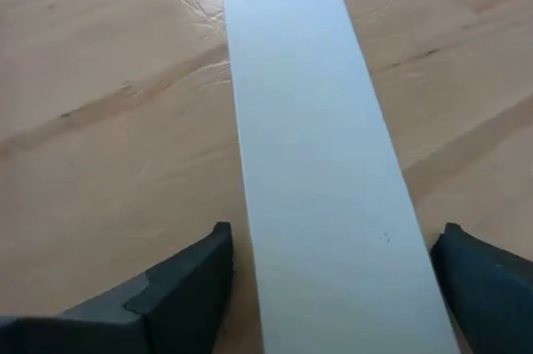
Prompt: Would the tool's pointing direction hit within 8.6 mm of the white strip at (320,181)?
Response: no

